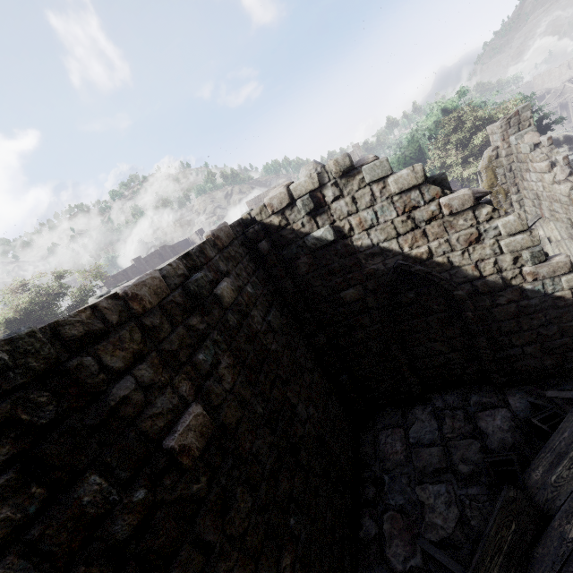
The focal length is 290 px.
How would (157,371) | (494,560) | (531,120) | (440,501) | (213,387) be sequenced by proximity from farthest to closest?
(531,120), (440,501), (494,560), (213,387), (157,371)

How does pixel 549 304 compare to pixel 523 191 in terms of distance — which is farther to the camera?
pixel 523 191

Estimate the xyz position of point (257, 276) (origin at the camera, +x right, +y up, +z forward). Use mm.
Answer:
(-654, 231, 6438)

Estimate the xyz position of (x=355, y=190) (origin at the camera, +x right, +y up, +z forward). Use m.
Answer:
(1.53, 2.12, 6.32)

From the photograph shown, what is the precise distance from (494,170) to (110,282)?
4313cm

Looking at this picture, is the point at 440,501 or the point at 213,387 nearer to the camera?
the point at 213,387

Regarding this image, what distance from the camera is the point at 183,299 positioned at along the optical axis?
3.96 m

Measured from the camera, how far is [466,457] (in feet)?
21.1

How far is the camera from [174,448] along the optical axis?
2943 millimetres

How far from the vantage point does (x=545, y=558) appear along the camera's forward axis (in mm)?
4461

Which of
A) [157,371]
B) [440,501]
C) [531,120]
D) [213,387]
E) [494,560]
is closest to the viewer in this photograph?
[157,371]

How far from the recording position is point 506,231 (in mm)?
5988

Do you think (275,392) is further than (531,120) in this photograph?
No

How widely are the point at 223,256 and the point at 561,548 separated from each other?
7160 millimetres

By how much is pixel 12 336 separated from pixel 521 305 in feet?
28.3

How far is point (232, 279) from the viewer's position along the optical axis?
5359mm

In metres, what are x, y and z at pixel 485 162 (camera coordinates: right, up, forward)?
(9.58, 5.96, 13.77)

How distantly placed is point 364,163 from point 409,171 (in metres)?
0.93

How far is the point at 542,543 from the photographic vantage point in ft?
15.1

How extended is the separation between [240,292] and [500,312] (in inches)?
238

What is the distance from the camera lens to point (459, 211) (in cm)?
606

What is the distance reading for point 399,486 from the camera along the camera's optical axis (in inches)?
259

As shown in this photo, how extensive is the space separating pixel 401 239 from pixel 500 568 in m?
5.90
